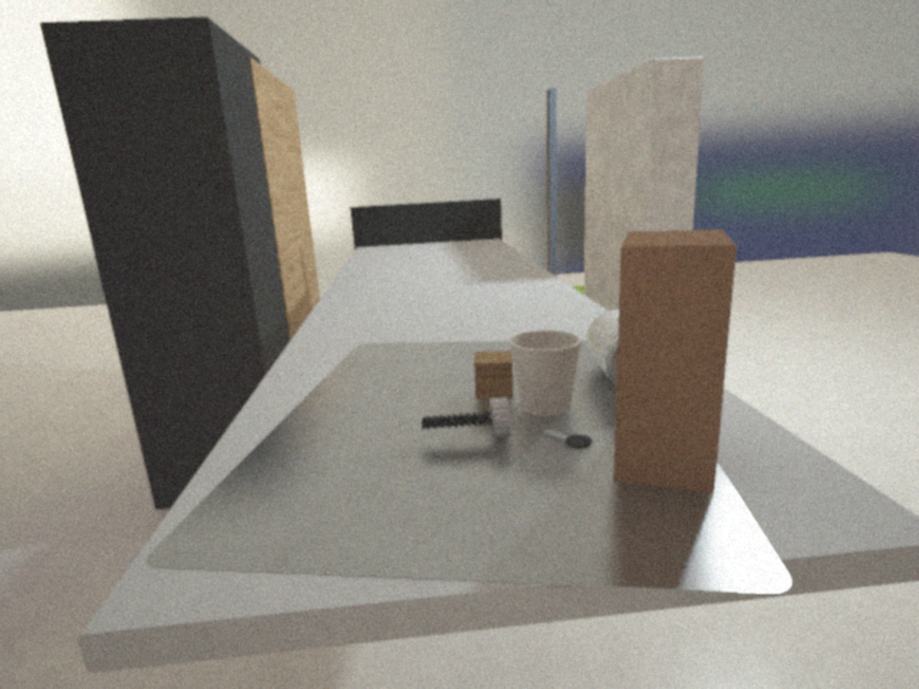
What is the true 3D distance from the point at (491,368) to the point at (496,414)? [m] 0.112
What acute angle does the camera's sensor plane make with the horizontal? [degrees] 73
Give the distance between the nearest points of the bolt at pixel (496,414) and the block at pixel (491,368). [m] 0.076
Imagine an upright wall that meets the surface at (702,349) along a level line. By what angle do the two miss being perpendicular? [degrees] 90
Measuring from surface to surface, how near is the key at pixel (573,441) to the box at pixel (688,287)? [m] 0.024
